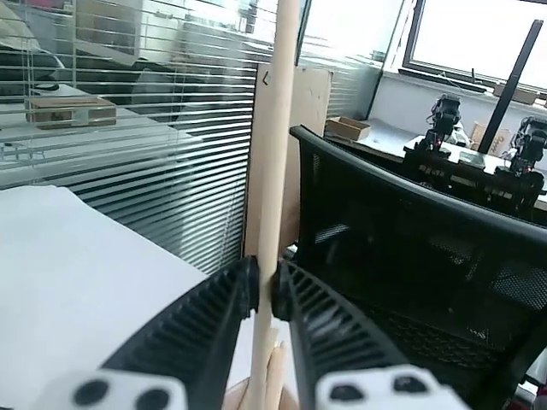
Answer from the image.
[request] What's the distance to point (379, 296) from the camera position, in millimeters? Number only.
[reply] 697
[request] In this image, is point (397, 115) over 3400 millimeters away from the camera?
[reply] No.
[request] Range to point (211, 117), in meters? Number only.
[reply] 1.026
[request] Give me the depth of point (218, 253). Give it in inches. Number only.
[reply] 49.5
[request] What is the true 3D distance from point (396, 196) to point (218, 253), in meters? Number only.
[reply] 0.806
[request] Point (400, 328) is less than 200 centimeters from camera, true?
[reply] Yes.
